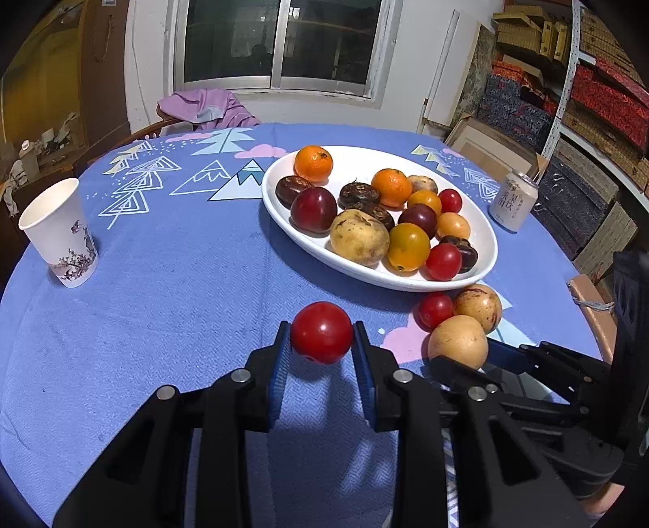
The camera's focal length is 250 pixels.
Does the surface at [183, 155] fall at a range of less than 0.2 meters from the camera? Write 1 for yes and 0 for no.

0

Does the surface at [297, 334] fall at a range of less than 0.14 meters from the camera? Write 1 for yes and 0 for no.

1

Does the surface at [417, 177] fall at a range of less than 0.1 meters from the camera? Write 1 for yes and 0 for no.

0

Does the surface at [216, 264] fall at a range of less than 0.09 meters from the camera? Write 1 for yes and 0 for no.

0

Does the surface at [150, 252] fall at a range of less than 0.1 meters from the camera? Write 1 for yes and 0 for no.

0

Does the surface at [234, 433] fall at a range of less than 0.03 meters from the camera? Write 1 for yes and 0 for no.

0

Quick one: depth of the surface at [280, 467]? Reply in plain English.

I'd estimate 0.100 meters.

